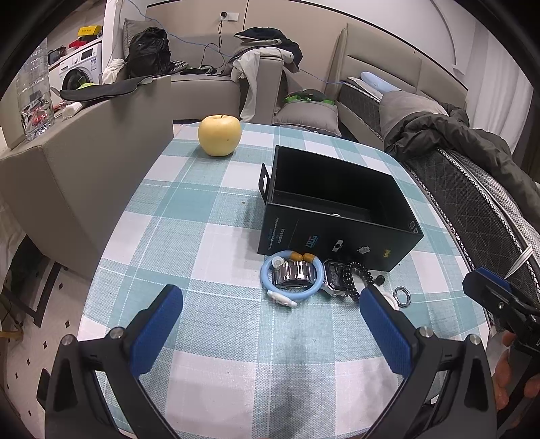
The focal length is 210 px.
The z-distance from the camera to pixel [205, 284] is nineteen centimetres.
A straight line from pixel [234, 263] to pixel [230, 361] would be ten centimetres long.
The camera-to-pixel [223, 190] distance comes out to twenty-eight centimetres.
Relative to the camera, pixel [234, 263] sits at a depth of twenty-one centimetres.
